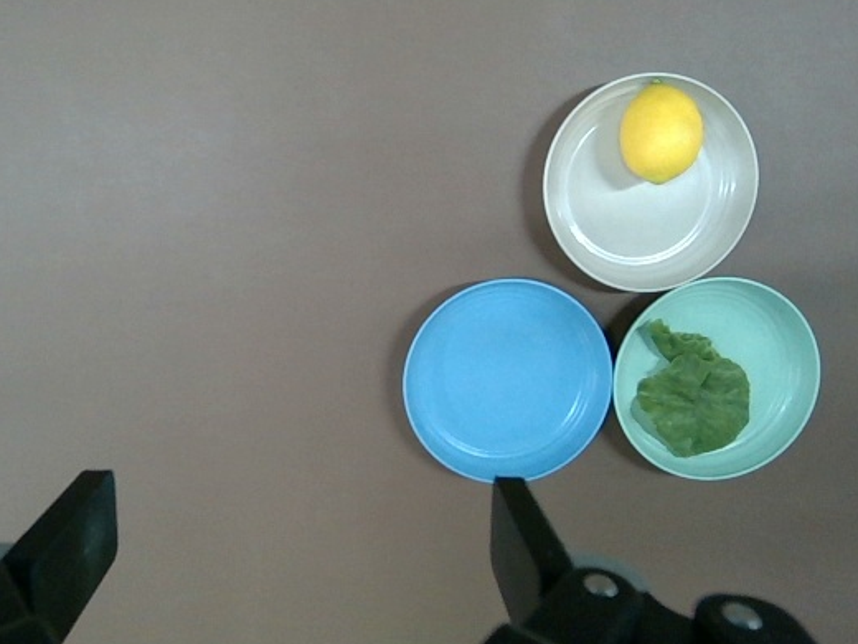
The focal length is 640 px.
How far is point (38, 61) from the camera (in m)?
0.587
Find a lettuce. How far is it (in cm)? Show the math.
Pixel: (693, 393)
Edge pixels: (686, 455), (697, 334)
Span in pixels = sqrt((697 - 686)^2 + (455 - 334)^2) = 121 px
Actual span: about 11.9 cm
Distance = focal length * actual span / span in pixels = 640 * 11.9 / 121 = 62.9 cm
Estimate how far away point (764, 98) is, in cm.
59.2
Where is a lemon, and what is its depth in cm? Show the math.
Pixel: (660, 134)
Edge pixels: (630, 104), (691, 165)
Span in pixels = sqrt((691 - 630)^2 + (165 - 104)^2) = 86 px
Actual span: about 7.2 cm
Distance = focal length * actual span / span in pixels = 640 * 7.2 / 86 = 53.6 cm
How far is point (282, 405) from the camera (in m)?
0.625
